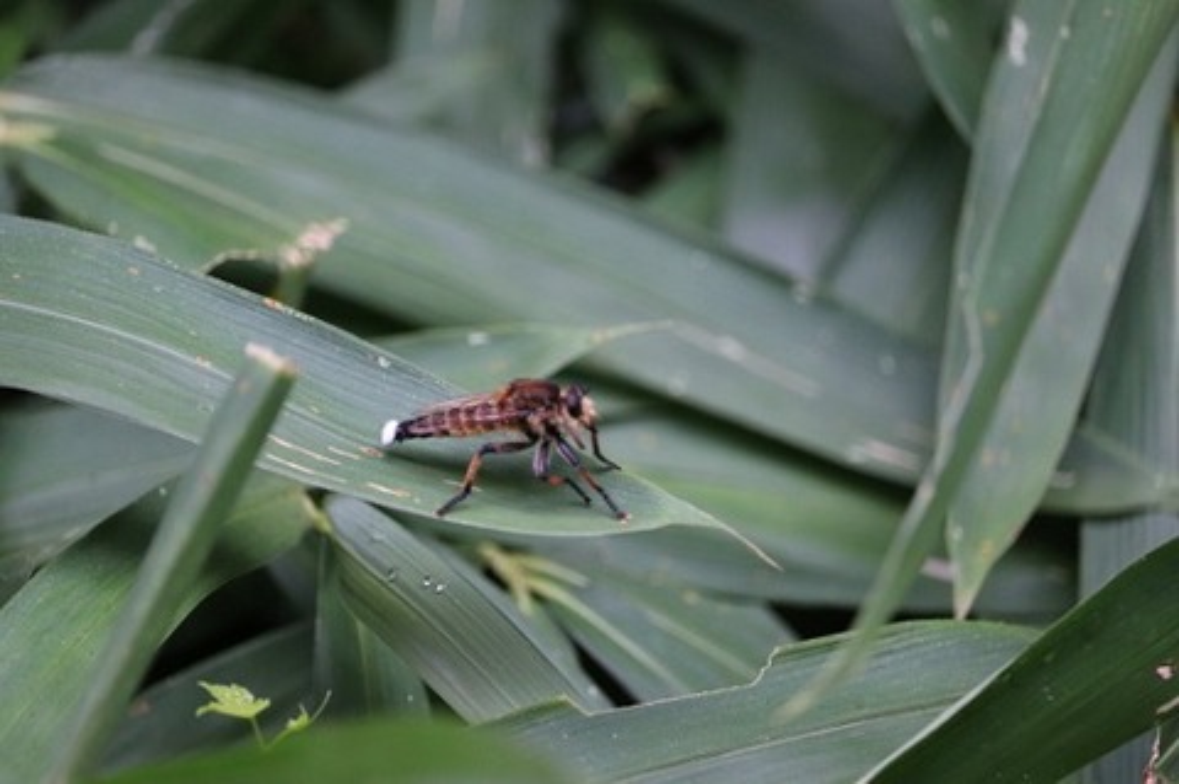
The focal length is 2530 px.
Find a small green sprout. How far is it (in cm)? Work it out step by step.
Position in the image: (254, 709)
Edges: (200, 684), (308, 726)
Apparent size = √((308 − 200)² + (726 − 684)²) = 116 px
Physical size ≈ 1.4 cm
Distance from the camera = focal length × physical size / apparent size = 2530 × 1.4 / 116 = 30.5 cm
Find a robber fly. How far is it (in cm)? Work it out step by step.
Position in the image: (519, 416)
Edges: (389, 421), (617, 465)
Apparent size = √((617 − 389)² + (465 − 421)²) = 232 px
Physical size ≈ 2.9 cm
Distance from the camera = focal length × physical size / apparent size = 2530 × 2.9 / 232 = 31.6 cm
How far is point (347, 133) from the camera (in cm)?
41.9
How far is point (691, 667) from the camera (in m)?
0.364
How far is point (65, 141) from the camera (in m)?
0.405
